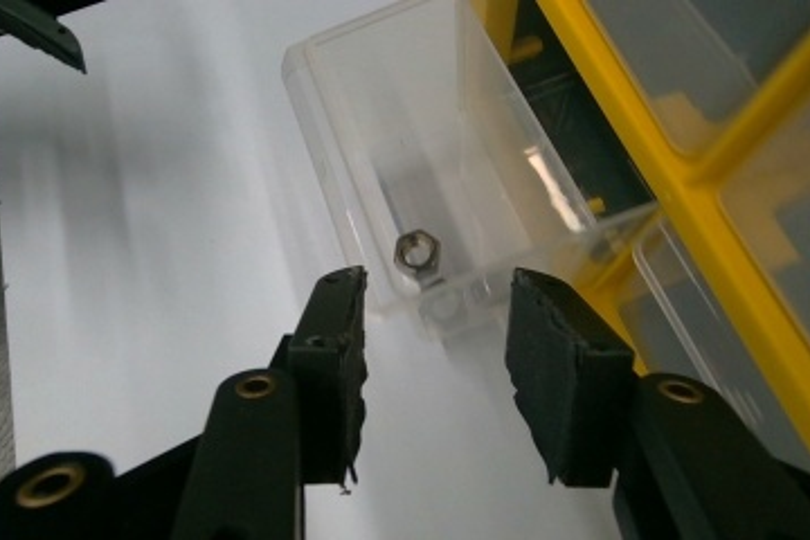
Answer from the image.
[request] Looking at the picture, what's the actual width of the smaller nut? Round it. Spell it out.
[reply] one inch
